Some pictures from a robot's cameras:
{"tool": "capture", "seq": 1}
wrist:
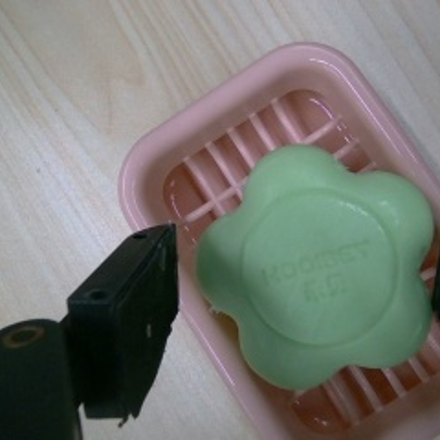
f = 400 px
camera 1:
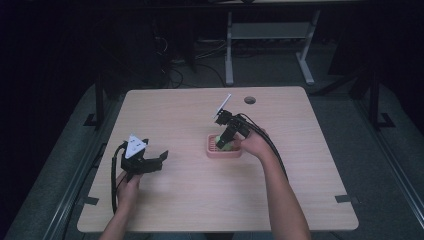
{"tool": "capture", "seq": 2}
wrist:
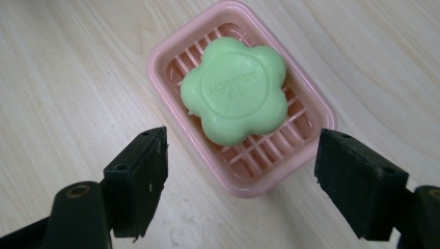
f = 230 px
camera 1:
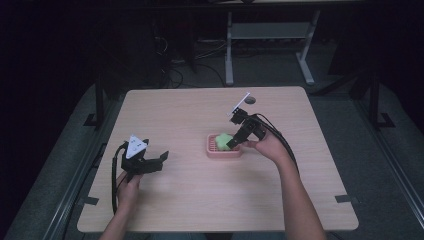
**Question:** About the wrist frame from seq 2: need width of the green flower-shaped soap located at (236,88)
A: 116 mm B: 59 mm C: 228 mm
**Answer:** B

